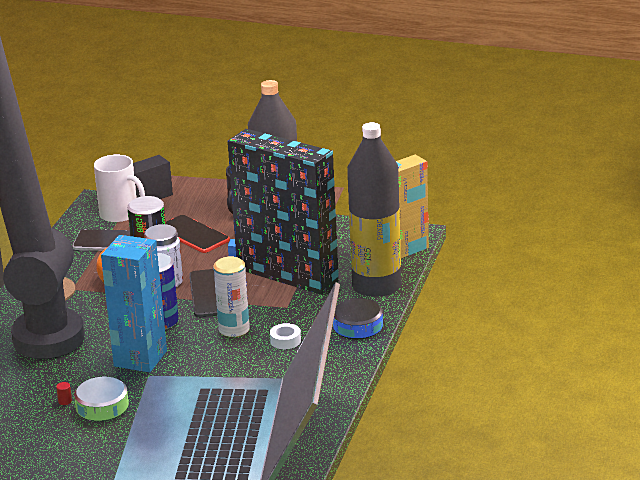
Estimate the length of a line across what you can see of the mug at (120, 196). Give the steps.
Actual size ~ 12.6 cm
Edges: (116, 155), (123, 220)
Size in pixels = sqrt((123 - 116)**2 + (220 - 155)**2) = 65 px
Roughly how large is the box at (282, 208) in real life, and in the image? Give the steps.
Actual size ~ 26.8 cm
Edges: (280, 137), (286, 283)
Size in pixels = sqrt((286 - 280)**2 + (283 - 137)**2) = 146 px
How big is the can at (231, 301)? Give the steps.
Actual size ~ 14.2 cm
Edges: (228, 257), (234, 337)
Size in pixels = sqrt((234 - 228)**2 + (337 - 257)**2) = 80 px
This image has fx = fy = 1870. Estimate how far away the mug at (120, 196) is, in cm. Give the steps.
Distance from the camera = focal length * actual size / size in pixels = 1870 * 12.6 / 65 = 362.5 cm
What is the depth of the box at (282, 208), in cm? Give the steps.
Distance from the camera = focal length * actual size / size in pixels = 1870 * 26.8 / 146 = 343.3 cm
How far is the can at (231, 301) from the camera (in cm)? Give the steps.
Distance from the camera = focal length * actual size / size in pixels = 1870 * 14.2 / 80 = 331.9 cm
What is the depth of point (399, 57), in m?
5.775
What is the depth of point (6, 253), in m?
4.794
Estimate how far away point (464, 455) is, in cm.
394.0
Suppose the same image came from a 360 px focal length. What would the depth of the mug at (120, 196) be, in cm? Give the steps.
Distance from the camera = focal length * actual size / size in pixels = 360 * 12.6 / 65 = 69.8 cm
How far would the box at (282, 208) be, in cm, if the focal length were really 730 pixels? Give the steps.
Distance from the camera = focal length * actual size / size in pixels = 730 * 26.8 / 146 = 134.0 cm
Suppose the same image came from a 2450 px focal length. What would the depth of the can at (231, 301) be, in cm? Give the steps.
Distance from the camera = focal length * actual size / size in pixels = 2450 * 14.2 / 80 = 434.9 cm
